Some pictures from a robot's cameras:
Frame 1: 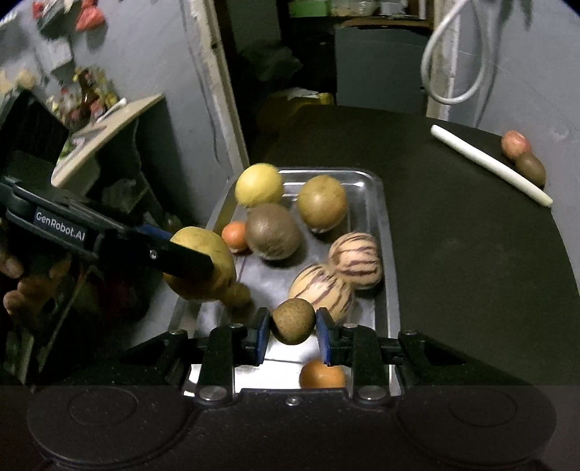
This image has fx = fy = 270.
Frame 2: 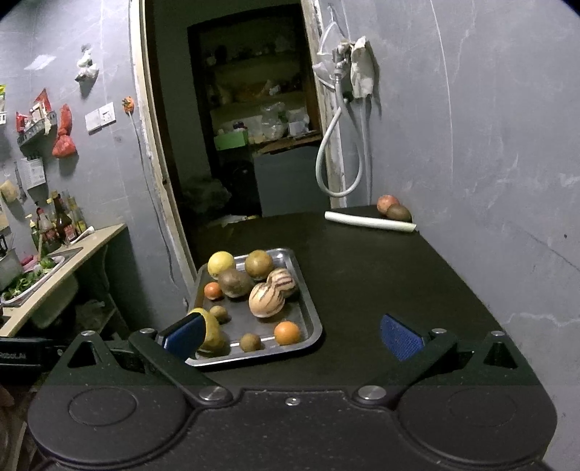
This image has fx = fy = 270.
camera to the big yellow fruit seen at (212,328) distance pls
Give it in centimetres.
35.3 cm.

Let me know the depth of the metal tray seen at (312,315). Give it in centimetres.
39.2 cm.

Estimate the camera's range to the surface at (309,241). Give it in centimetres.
65.5 cm.

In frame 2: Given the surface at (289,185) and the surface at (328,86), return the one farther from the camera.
The surface at (289,185).

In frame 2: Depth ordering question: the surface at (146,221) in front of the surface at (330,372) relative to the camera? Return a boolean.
False

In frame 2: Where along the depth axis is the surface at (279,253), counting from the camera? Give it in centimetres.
60.0 cm.

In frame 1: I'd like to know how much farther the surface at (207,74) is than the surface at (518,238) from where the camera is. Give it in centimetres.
48.4 cm.

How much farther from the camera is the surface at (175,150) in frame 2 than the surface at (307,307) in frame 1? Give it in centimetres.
182.6 cm.

